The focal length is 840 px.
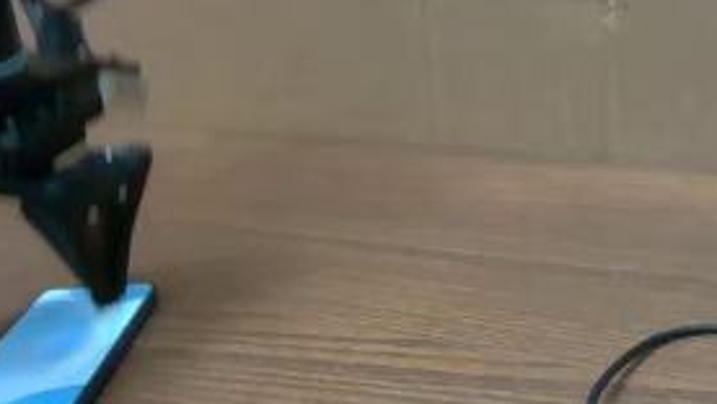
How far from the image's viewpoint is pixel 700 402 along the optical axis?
0.37 metres

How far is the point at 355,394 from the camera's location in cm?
41.8

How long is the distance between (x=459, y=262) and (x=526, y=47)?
200mm

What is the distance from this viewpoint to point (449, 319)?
465mm

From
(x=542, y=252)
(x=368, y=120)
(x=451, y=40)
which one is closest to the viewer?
(x=542, y=252)

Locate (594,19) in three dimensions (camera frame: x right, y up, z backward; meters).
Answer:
(0.172, 0.133, -0.594)

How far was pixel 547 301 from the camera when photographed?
465 mm

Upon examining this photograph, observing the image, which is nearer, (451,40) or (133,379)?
(133,379)

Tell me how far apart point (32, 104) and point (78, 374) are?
148 millimetres

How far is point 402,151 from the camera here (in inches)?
27.83

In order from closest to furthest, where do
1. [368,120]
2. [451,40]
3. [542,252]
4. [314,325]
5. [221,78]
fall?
[314,325]
[542,252]
[451,40]
[368,120]
[221,78]

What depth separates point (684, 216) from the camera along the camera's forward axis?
534 millimetres

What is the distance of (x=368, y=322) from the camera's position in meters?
0.47

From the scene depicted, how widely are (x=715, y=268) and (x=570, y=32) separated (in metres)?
0.22

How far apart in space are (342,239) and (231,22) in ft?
0.91

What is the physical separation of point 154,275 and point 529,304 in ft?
0.82

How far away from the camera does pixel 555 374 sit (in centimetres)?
40.6

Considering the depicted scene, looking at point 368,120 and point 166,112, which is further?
point 166,112

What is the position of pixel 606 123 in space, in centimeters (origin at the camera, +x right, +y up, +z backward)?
(18.9, 6.0, -61.8)

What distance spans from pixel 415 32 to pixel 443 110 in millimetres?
67

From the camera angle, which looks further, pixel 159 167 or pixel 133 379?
pixel 159 167

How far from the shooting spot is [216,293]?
0.53 m

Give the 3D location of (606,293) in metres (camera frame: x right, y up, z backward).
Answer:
(0.142, -0.052, -0.464)
